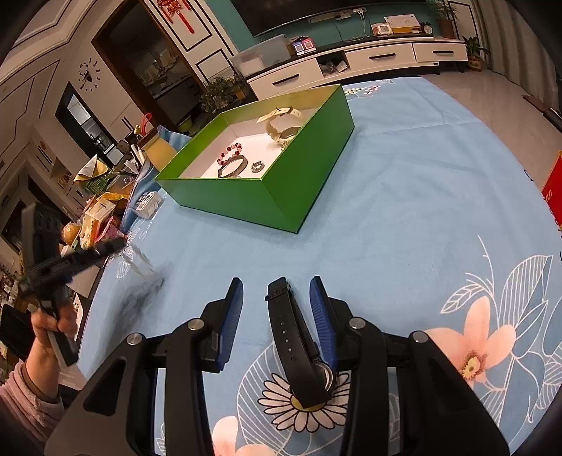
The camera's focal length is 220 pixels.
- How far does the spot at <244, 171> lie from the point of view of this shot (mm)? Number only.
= 338
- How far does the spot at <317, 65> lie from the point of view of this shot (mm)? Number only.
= 1317
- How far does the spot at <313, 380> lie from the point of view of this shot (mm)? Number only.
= 104
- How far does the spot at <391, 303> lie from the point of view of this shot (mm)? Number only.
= 136
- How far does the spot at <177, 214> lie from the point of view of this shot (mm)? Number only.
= 364
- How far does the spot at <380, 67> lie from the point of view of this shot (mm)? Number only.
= 1221
